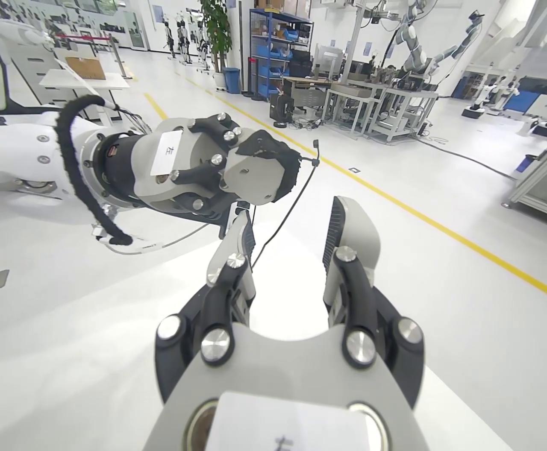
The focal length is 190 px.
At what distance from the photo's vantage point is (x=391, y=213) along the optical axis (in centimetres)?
188.9

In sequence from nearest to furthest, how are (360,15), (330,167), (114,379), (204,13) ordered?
(114,379), (330,167), (360,15), (204,13)

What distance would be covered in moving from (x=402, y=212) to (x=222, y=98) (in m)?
4.60

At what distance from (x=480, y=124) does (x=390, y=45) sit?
3499 millimetres

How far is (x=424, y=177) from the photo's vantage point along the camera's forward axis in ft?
8.46

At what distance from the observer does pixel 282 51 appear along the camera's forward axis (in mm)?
4230

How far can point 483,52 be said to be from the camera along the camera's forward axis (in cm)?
445.7

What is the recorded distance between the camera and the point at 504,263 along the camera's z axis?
1537 mm

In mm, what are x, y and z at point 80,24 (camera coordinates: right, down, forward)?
(-4928, -4398, 4409)

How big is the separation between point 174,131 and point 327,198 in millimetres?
1873

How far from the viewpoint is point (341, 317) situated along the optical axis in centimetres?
7.2

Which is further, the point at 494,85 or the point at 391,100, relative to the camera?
the point at 494,85

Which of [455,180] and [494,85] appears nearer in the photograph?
[455,180]

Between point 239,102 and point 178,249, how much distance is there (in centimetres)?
427.6

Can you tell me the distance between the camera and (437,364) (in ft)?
3.16

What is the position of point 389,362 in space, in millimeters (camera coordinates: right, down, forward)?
(31, 47, 58)

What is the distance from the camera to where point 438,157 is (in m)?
3.17

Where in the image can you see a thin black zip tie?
[295, 201]
